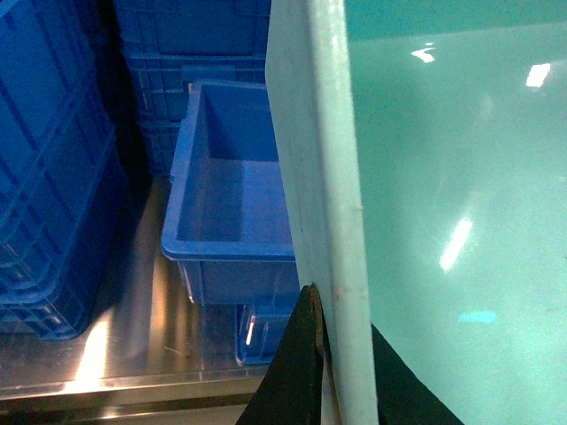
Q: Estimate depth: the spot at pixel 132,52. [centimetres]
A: I'd say 67.4 centimetres.
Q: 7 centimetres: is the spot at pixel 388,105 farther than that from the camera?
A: yep
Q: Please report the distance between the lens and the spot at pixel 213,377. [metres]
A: Maybe 0.645 metres.
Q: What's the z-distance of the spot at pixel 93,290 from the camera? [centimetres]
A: 70.0 centimetres or so.
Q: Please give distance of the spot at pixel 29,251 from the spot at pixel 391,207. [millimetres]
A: Around 515 millimetres.
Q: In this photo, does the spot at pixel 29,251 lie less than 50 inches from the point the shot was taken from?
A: yep
